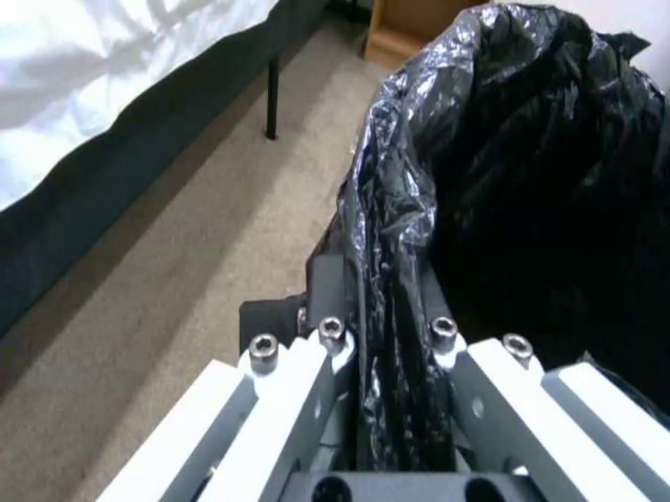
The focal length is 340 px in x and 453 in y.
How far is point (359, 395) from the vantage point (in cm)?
9.5

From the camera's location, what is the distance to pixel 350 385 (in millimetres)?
95

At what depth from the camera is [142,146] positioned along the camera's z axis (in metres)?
0.371

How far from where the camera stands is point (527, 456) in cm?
6.3

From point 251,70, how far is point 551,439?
63.7cm

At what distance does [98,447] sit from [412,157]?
19.09 inches

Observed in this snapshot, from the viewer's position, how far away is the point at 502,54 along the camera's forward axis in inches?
5.75

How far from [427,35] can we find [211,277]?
4.121ft

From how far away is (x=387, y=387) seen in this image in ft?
0.307

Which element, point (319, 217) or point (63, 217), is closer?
point (63, 217)

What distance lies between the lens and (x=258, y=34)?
1.947ft

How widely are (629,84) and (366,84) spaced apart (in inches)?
43.45

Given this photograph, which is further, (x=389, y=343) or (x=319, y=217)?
(x=319, y=217)

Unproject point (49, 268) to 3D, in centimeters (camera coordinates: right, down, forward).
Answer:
(-24.9, 1.2, 29.8)

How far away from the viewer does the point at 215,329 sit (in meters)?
0.546

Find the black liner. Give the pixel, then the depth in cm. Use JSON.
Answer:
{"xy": [502, 173], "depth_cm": 18.4}

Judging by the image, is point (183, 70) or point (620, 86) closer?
point (620, 86)

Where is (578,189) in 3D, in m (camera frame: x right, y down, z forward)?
(0.142, -0.027, 0.195)
